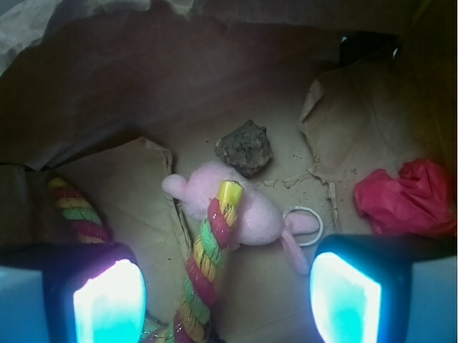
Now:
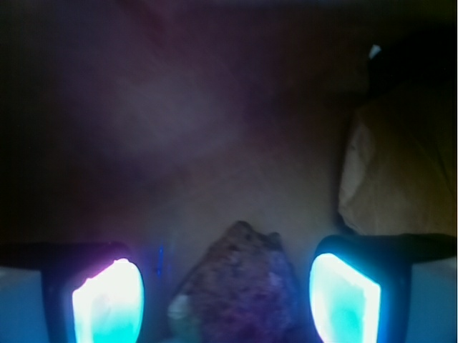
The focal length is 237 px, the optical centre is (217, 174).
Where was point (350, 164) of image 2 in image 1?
[308, 101]
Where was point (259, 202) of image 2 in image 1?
[260, 118]
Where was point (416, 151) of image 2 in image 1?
[359, 100]
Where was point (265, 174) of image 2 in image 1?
[265, 104]
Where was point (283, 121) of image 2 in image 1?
[280, 75]
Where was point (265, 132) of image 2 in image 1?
[269, 81]
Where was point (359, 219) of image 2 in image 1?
[311, 132]
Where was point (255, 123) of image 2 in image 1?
[264, 75]
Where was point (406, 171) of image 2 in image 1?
[348, 111]
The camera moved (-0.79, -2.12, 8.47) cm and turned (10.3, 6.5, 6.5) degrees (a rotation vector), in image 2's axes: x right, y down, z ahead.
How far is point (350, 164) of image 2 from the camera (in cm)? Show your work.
Match in image 1: (308, 101)
Lens distortion: small
Without the rotation = (308, 101) rotated by (-10.3, -6.5, -6.5) degrees = (270, 140)
Disparity in x = 270 - 350 = -80 px
Pixels from centre = 270 - 217 = 53 px
Depth = (focal length * move right - pixels from centre * move ahead) / disparity = (237 * (-0.79) - 53 * 8.47) / (-80) = (-187.23 - 448.91) / (-80) = -636.14 / (-80) = 8.0 cm
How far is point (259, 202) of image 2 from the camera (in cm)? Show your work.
Match in image 1: (260, 118)
Lens distortion: small
Without the rotation = (260, 118) rotated by (-10.3, -6.5, -6.5) degrees = (228, 159)
Disparity in y = 159 - 202 = -43 px
Pixels from centre = 159 - 174 = -15 px
Depth = (focal length * move down - pixels from centre * move ahead) / disparity = (237 * (-2.12) - (-15) * 8.47) / (-43) = (-502.44 - (-127.05)) / (-43) = -375.39 / (-43) = 8.7 cm
